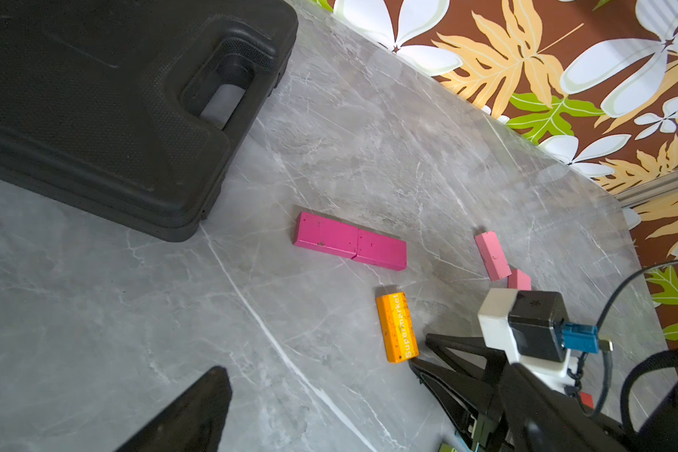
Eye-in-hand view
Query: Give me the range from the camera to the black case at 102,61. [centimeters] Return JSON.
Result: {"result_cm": 17.2}
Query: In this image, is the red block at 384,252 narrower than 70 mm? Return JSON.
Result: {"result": true}
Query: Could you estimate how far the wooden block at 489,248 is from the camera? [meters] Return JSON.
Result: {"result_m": 0.376}
